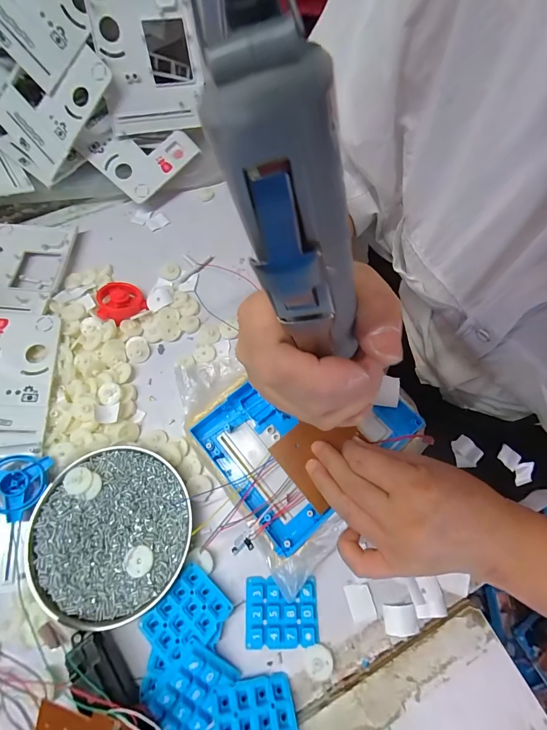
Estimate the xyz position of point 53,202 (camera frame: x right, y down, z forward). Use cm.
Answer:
(-29.5, -21.8, 45.3)

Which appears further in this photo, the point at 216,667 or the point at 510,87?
the point at 216,667

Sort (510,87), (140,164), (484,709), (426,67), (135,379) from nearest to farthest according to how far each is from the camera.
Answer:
(510,87), (426,67), (484,709), (135,379), (140,164)

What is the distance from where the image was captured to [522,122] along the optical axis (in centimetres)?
19.1

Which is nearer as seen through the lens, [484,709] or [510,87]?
[510,87]

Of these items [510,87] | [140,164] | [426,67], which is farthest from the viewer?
[140,164]

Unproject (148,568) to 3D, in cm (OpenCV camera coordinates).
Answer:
(-10.5, 17.1, 28.3)

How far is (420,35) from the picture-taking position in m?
0.204

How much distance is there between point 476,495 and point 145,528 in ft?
0.873

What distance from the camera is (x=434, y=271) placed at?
28.6 cm

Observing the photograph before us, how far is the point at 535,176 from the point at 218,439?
29.3 centimetres

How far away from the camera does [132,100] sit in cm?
42.0

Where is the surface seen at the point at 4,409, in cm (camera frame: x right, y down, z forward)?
(-26.4, 4.4, 33.1)

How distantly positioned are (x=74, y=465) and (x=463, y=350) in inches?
15.48

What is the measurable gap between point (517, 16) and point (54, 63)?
463 millimetres

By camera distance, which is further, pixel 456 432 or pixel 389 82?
pixel 456 432

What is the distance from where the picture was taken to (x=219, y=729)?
0.231 meters

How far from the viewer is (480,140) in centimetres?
21.3

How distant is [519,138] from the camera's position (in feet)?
0.643

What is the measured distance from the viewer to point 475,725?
0.802ft

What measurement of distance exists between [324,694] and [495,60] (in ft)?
1.445

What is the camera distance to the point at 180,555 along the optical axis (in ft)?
0.937

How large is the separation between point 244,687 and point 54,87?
63.3 centimetres
